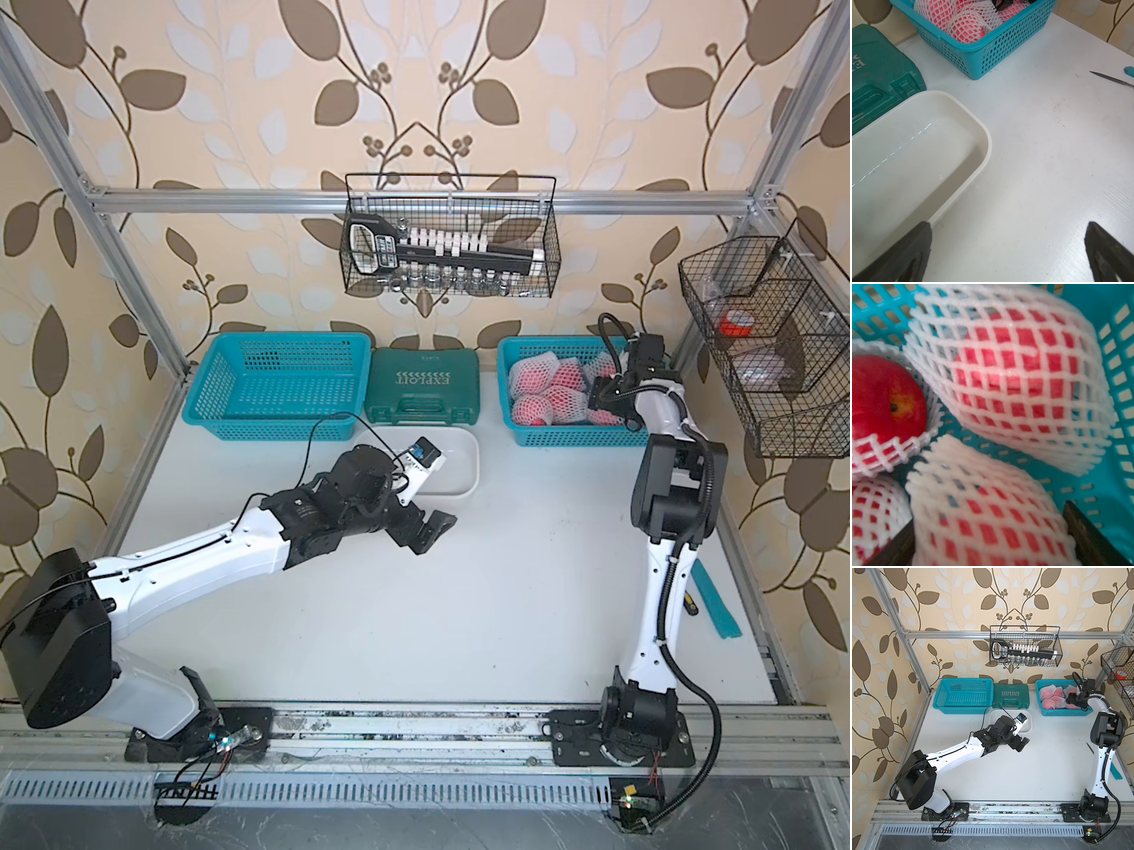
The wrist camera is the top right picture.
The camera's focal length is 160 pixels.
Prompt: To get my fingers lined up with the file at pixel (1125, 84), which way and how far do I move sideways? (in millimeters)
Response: right by 283 millimeters

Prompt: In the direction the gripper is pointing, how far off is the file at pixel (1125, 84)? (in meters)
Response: 0.333 meters

